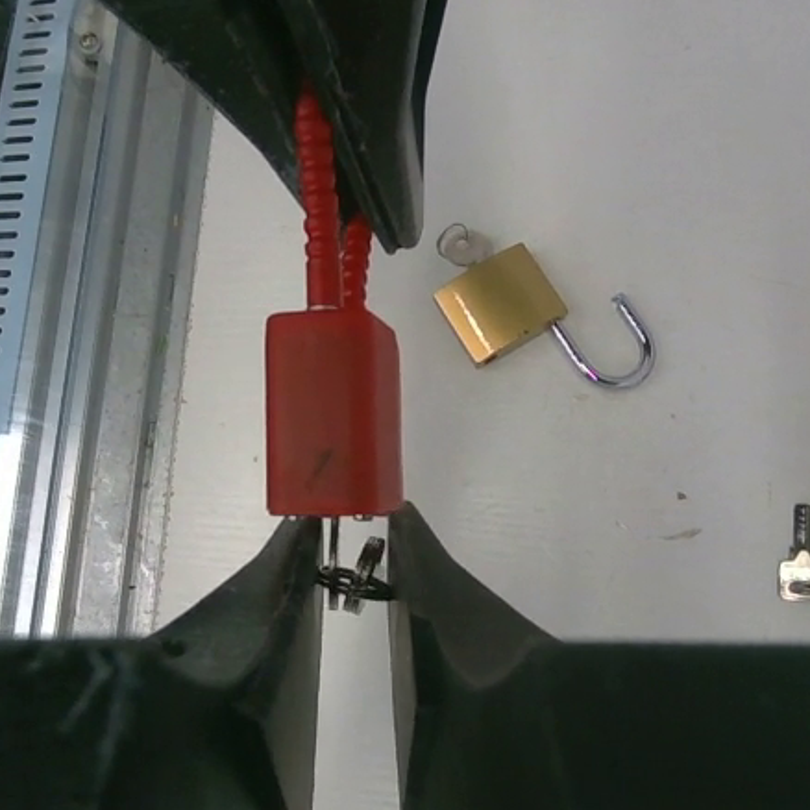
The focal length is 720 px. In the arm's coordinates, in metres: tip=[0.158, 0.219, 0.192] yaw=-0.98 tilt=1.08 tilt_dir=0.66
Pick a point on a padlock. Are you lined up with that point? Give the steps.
Padlock: pixel (500, 304)
Going straight down, the gripper lands at: (358, 515)
Gap right in the picture ~ 0.040 m
Gap up in the picture ~ 0.107 m
Picture right, in the arm's axes = (cos(yaw), sin(yaw)) = (cos(-0.98), sin(-0.98)) = (0.557, -0.830)
Picture up, in the arm's axes = (-sin(yaw), cos(yaw)) = (0.830, 0.557)
Move = gap right * picture right + gap up * picture up = 0.040 * (0.557, -0.830) + 0.107 * (0.830, 0.557) = (0.111, 0.026) m
New position = tip + move = (0.158, 0.219) + (0.111, 0.026) = (0.269, 0.245) m
Distance to move = sqrt(0.111**2 + 0.026**2) = 0.114 m
Lined up (within 0.02 m)? 0.114 >= 0.02, so no
